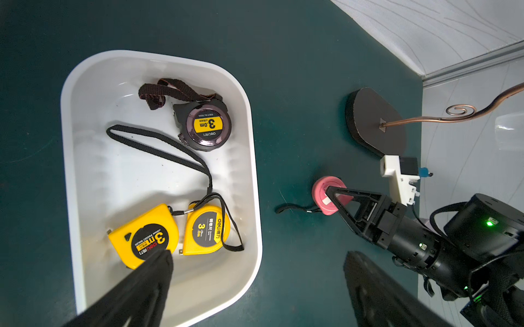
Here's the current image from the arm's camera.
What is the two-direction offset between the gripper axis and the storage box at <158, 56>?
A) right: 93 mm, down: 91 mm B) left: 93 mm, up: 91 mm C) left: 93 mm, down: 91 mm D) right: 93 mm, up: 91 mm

B) left: 93 mm, up: 91 mm

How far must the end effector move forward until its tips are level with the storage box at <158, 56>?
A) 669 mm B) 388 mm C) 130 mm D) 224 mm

C) 130 mm

